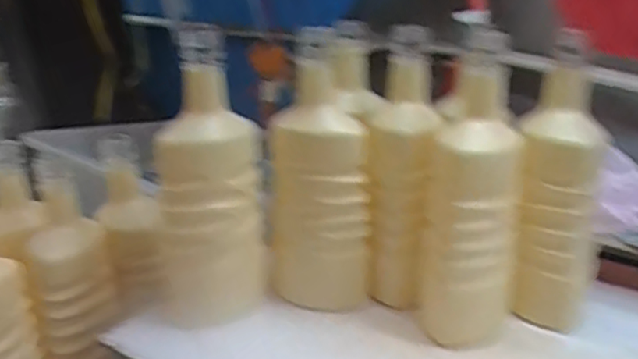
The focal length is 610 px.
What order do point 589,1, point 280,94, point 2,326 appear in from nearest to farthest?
point 589,1 → point 2,326 → point 280,94

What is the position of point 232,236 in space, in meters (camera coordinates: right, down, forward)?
(-0.076, 0.049, 0.534)

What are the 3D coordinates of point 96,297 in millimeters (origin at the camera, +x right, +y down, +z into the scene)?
(-217, 115, 594)

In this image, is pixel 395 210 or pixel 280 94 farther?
pixel 280 94

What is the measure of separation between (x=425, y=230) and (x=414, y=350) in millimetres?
101

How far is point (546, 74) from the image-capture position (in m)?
0.52

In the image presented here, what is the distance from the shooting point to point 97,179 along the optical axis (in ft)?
2.35

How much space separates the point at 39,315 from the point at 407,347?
1.101 feet

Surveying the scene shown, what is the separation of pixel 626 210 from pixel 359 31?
38.6 centimetres

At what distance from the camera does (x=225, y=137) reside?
0.50 meters

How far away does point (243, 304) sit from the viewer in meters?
0.61

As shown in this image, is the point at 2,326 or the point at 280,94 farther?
the point at 280,94

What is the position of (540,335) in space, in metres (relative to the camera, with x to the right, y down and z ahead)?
(0.190, 0.134, 0.524)

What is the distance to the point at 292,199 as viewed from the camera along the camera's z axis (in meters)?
0.55

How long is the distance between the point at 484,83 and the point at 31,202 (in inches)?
17.98

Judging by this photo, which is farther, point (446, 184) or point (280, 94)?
point (280, 94)

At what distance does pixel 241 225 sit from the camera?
529 millimetres

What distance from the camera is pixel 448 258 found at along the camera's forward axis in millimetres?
490

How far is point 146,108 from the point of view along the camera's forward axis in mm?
902

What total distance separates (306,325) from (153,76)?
1.525 feet

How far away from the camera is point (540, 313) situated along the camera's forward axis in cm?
52.9

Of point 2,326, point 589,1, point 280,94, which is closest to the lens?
point 589,1

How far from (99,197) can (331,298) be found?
1.103ft
